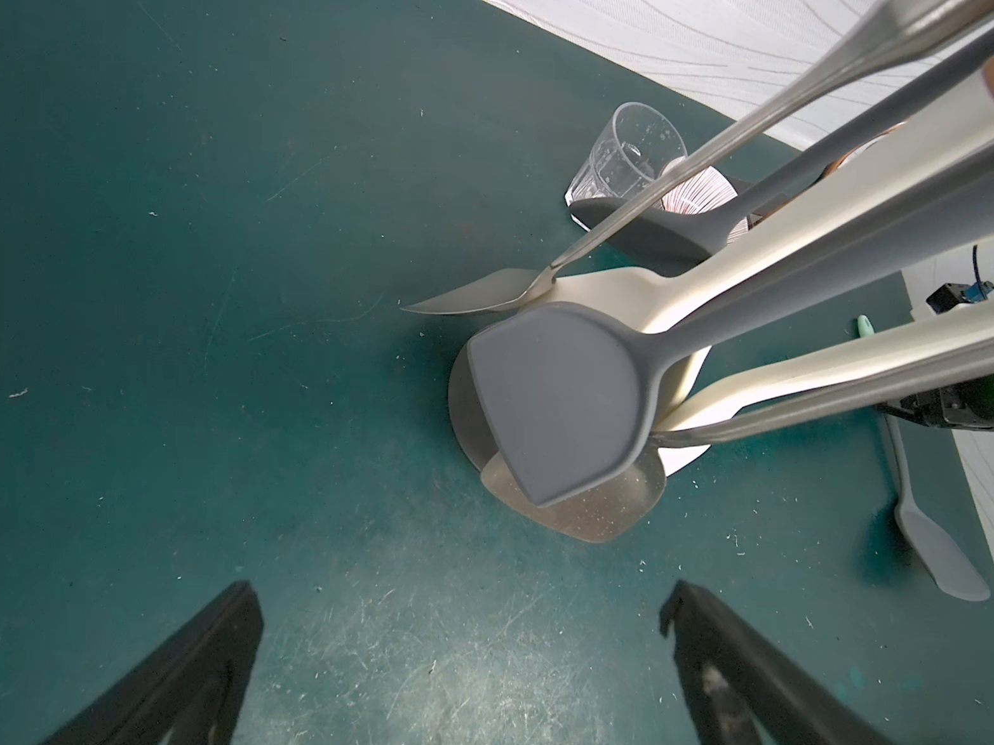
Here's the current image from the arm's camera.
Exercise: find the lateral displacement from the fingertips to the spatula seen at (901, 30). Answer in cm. Just about 10.9 centimetres right.
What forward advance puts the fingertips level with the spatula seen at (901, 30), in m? 0.068 metres from the fingertips.
